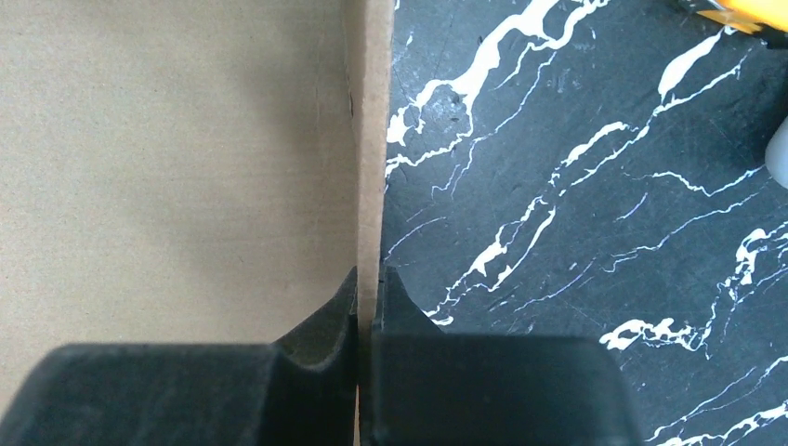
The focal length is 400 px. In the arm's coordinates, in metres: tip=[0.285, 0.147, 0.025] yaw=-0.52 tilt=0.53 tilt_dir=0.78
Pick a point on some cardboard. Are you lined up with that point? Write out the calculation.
Cardboard: pixel (178, 220)
Spot straight below the gripper: (370, 263)
Offset right in the image ≈ -0.066 m
Offset up in the image ≈ 0.023 m
Image right, in the arm's axes = (cos(yaw), sin(yaw)) = (cos(-0.52), sin(-0.52)) = (0.868, -0.497)
Image up, in the arm's axes = (-sin(yaw), cos(yaw)) = (0.497, 0.868)
Move = offset right * image right + offset up * image up = -0.066 * (0.868, -0.497) + 0.023 * (0.497, 0.868) = (-0.046, 0.053) m
Target = tip + move = (0.285, 0.147) + (-0.046, 0.053) = (0.239, 0.200) m
Distance to move = sqrt((-0.046)^2 + 0.053^2) = 0.070 m
Lined up (within 0.02 m)? 0.070 >= 0.02, so no
